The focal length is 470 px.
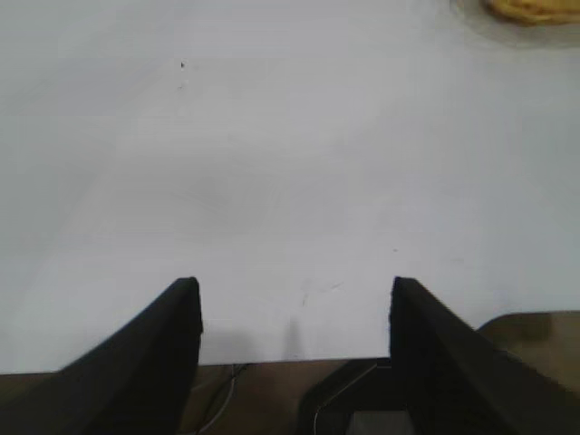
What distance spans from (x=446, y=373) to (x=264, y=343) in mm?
230

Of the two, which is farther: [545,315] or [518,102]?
[518,102]

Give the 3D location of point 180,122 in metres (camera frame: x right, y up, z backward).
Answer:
(-0.084, 0.061, -0.344)

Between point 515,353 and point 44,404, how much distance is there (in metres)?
0.303

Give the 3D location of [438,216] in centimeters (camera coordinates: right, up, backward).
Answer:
(9.9, -0.8, -32.8)

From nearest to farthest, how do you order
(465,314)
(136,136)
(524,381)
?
(524,381), (465,314), (136,136)

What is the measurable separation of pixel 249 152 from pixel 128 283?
0.399ft

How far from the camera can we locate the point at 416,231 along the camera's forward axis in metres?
0.325

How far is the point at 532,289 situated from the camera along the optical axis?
31.4cm

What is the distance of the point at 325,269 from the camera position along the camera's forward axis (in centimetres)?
31.6

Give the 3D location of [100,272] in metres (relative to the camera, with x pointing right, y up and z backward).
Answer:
(-0.130, -0.044, -0.312)

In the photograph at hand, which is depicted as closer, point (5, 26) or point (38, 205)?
point (38, 205)

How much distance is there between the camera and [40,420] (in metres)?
0.063

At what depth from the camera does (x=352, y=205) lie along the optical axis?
0.329 meters

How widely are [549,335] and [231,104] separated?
0.270 meters

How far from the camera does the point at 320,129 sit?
1.133 ft

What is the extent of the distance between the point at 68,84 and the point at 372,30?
23.5 cm

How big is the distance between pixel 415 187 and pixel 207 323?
17.1 cm

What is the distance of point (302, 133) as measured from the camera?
344 mm

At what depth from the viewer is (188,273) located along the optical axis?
31.3 cm

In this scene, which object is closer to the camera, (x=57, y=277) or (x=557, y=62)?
(x=57, y=277)

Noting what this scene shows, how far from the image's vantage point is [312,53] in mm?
363

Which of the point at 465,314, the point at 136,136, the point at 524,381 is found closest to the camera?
the point at 524,381
